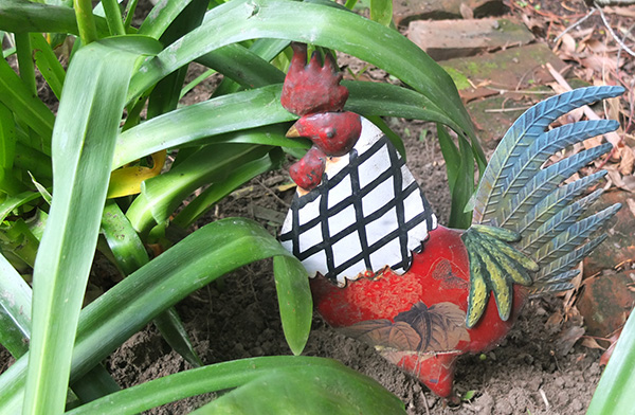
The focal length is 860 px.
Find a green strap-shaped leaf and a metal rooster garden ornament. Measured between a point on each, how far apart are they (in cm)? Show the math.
Green strap-shaped leaf: pixel (261, 114), depth ≈ 78.2 cm
Metal rooster garden ornament: pixel (407, 241), depth ≈ 80.8 cm
Offset in the image plane ≈ 17.8 cm
Depth offset = 80.8 - 78.2 = 2.6 cm
Total distance = sqrt(offset in the image plane^2 + depth offset^2) = sqrt(17.8^2 + 2.6^2) = 18.0 cm
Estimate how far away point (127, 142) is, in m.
0.804
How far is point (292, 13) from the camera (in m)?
0.756
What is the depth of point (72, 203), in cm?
67.6
